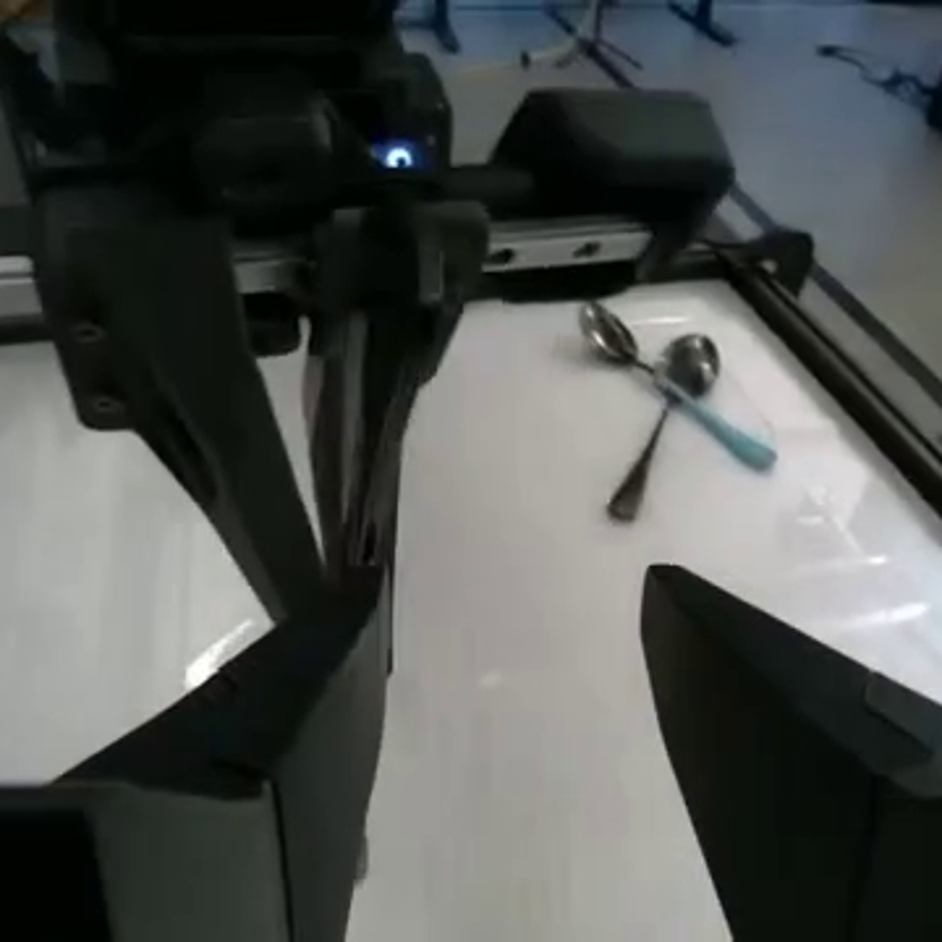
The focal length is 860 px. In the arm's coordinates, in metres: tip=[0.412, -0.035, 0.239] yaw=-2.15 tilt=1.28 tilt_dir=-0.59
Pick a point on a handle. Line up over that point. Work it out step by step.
Handle: pixel (637, 477)
Spot straight below the gripper: below the image
Gap right in the image ≈ 0.093 m
Gap up in the image ≈ 0.311 m
Image right, in the arm's axes = (cos(yaw), sin(yaw)) = (cos(-2.15), sin(-2.15)) = (-0.547, -0.837)
Image up, in the arm's axes = (-sin(yaw), cos(yaw)) = (0.837, -0.547)
Move = gap right · image right + gap up · image up = 0.093 · (-0.547, -0.837) + 0.311 · (0.837, -0.547) = (0.209, -0.248) m
Goal = tip + move = (0.412, -0.035) + (0.209, -0.248) = (0.621, -0.283) m
Length of the move = √(0.209² + (-0.248)²) = 0.324 m
Lined up already (within 0.02 m)? 0.324 ≥ 0.02, so no
